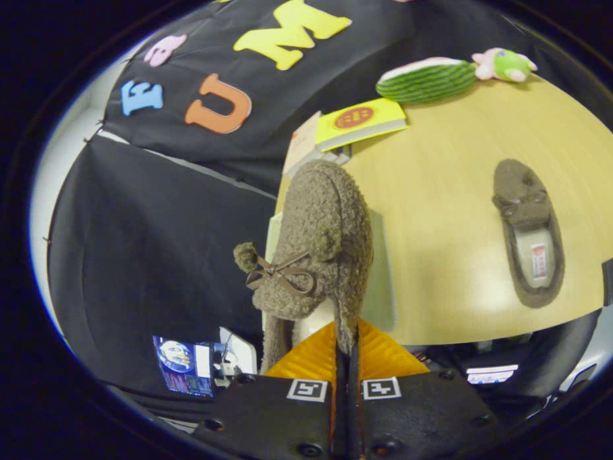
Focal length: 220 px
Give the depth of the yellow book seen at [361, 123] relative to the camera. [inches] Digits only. 20.8
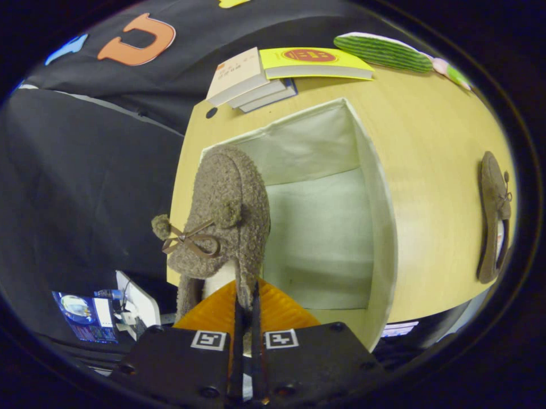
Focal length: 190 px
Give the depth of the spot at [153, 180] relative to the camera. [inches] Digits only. 35.6
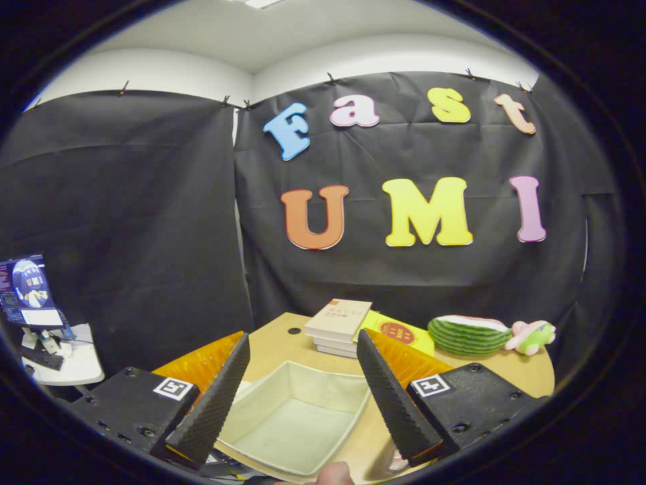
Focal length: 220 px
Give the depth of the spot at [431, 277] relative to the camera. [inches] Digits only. 32.0
